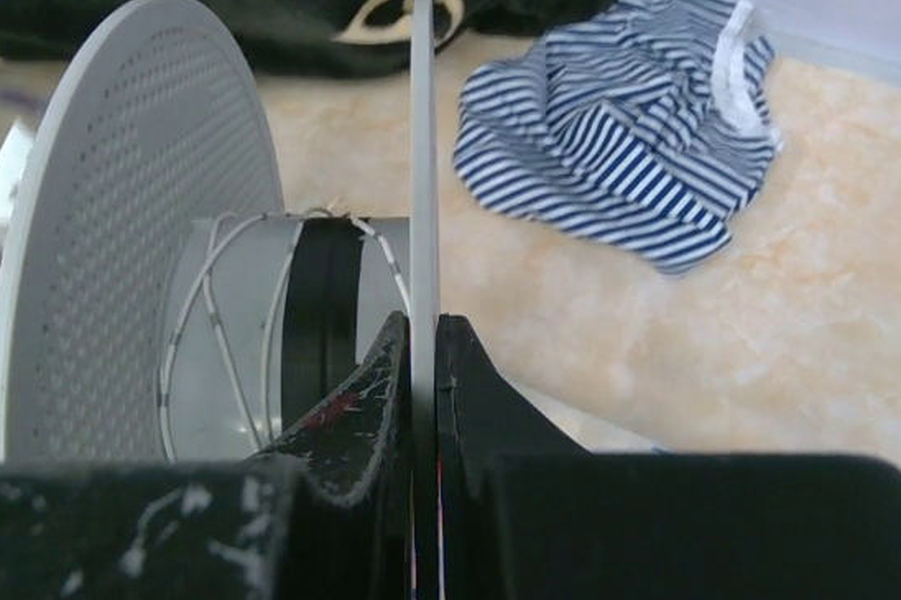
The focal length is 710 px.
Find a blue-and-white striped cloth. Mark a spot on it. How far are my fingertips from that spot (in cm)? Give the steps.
Where the fingertips would meet: pixel (435, 323), depth ≈ 14.9 cm
Blue-and-white striped cloth: pixel (615, 147), depth ≈ 50.1 cm
Forward = object depth - fingertip depth = 50.1 - 14.9 = 35.2 cm
Right of the fingertips ≈ 11.8 cm
Down from the fingertips ≈ -7.5 cm
Total distance = sqrt(forward^2 + right^2 + down^2) = sqrt(35.2^2 + 11.8^2 + (-7.5)^2) = 37.9 cm
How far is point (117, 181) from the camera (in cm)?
14.4
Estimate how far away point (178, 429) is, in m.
0.157
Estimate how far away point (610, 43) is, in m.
0.575
